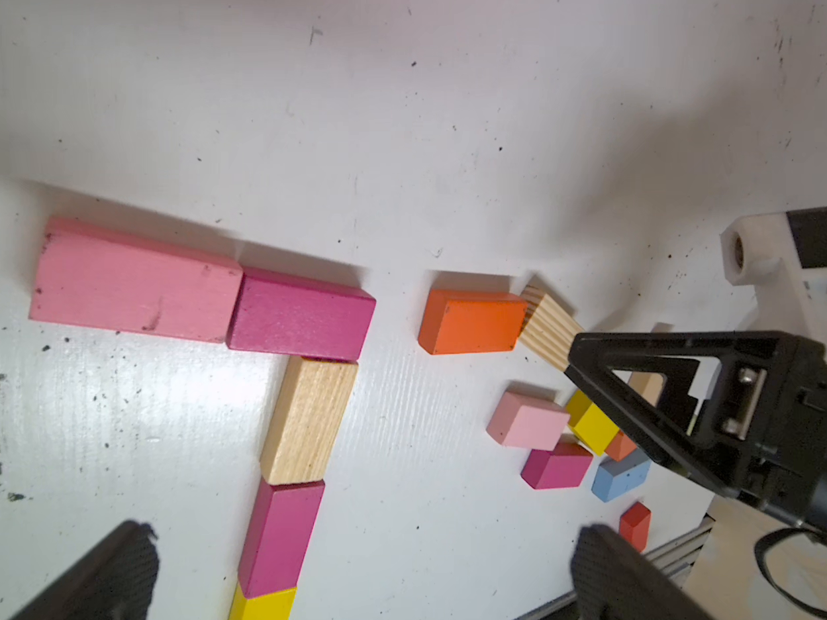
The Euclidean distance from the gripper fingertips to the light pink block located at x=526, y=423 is 0.220 m.
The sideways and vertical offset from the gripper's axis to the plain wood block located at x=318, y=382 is 0.022 m to the left and 0.034 m down.
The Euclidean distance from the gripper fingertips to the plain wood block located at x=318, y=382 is 0.106 m.
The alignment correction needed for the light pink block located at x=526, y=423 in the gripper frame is 0.103 m to the right and 0.112 m down.
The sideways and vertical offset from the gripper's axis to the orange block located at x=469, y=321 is 0.053 m to the right and 0.028 m down.
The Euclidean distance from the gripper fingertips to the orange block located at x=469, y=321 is 0.149 m.
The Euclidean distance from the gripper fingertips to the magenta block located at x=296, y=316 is 0.098 m.
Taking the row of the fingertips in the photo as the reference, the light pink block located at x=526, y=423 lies above it.
